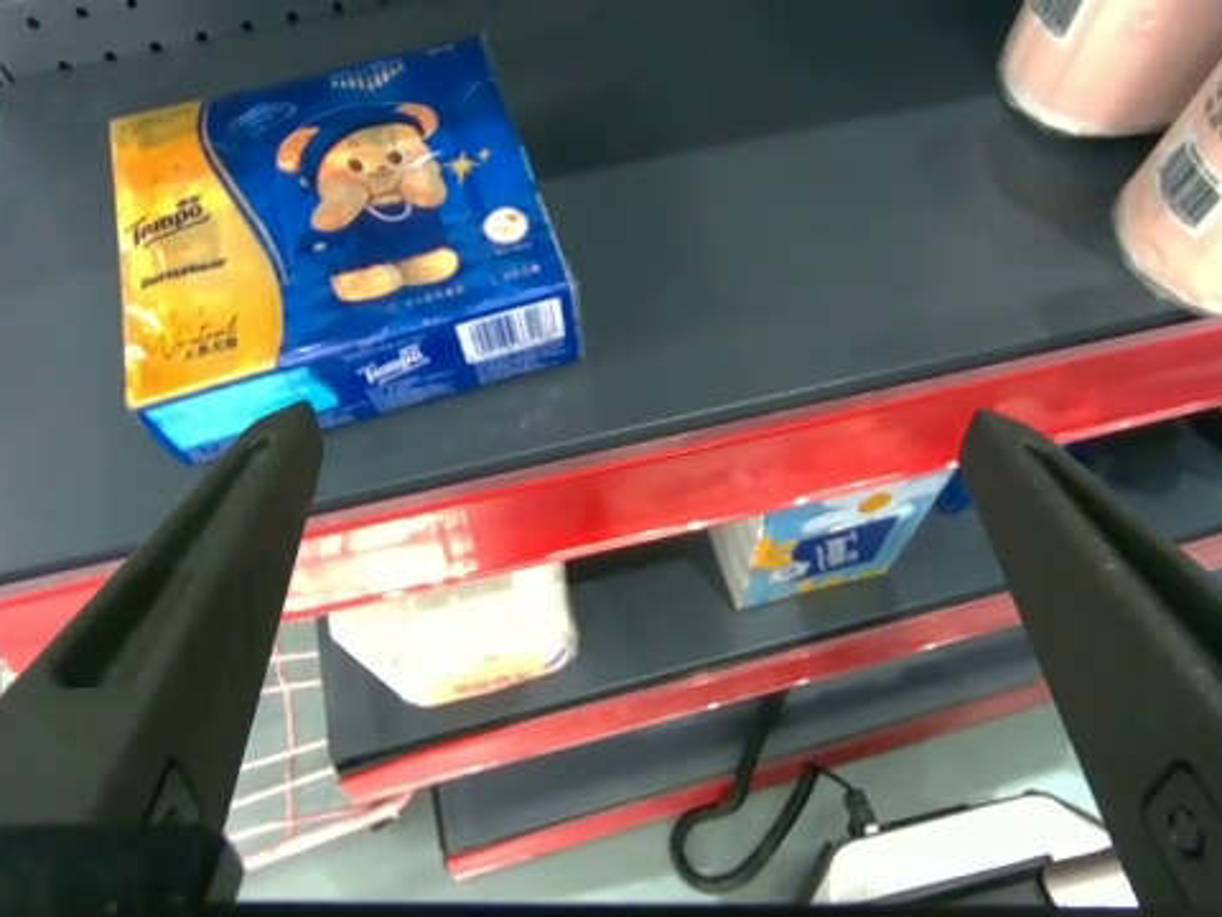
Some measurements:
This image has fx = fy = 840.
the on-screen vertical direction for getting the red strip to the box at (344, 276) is up
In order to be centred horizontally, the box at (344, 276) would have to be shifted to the right.
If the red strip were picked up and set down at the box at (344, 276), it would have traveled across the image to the left.
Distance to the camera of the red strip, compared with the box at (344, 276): farther.
